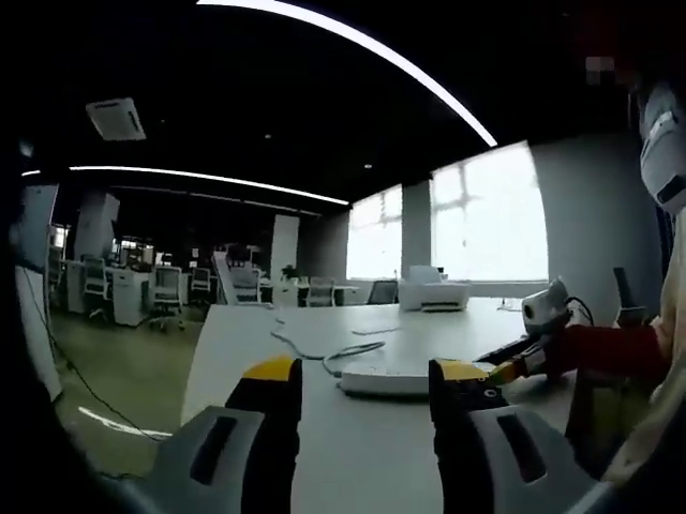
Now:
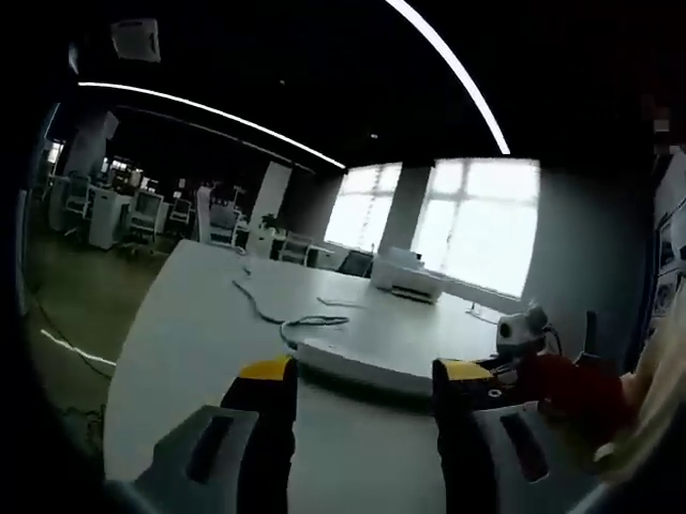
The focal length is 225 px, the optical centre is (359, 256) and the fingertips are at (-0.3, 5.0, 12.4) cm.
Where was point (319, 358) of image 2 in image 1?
[362, 381]
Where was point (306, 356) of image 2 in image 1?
[349, 383]
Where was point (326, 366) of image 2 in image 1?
[368, 388]
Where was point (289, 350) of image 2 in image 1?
[334, 379]
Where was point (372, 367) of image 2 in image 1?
[410, 378]
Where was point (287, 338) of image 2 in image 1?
[331, 370]
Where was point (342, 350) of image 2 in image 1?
[382, 370]
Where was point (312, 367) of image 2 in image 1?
[356, 392]
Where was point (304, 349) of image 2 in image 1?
[348, 377]
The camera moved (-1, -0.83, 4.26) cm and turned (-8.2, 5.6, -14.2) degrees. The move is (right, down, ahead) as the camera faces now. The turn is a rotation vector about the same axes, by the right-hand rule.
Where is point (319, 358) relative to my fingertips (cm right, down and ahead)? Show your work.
Same point in image 1: (362, 381)
Lens distortion: too large to triangulate
Estimated depth ≈ 24.8 cm
Right of the camera ≈ -4.8 cm
Down from the camera ≈ 12.3 cm
From the fingertips = (right, down, depth) − fingertips = (-4.8, 12.3, 24.8) − (-0.3, 5.0, 12.4) = (-4.5, 7.3, 12.4) cm
Between the fingers? no
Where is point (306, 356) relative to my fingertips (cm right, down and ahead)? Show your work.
Same point in image 1: (349, 383)
Lens distortion: too large to triangulate
Estimated depth ≈ 25.1 cm
Right of the camera ≈ -6.6 cm
Down from the camera ≈ 12.2 cm
From the fingertips = (right, down, depth) − fingertips = (-6.6, 12.2, 25.1) − (-0.3, 5.0, 12.4) = (-6.3, 7.2, 12.7) cm
Between the fingers? no
